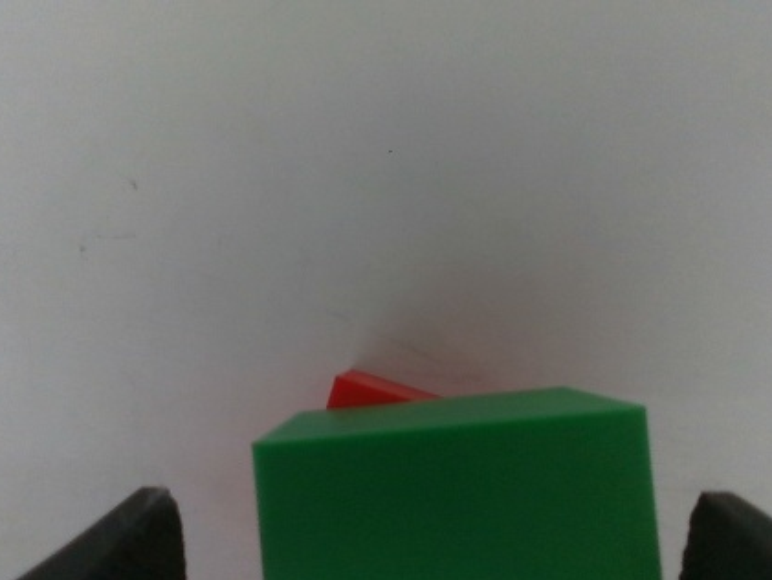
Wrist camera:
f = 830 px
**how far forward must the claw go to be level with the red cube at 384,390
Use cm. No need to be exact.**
Along where the gripper points, the separation between its tips and the red cube at 384,390 is 8 cm.

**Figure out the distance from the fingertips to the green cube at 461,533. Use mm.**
Right now, the green cube at 461,533 is 10 mm from the gripper tips.

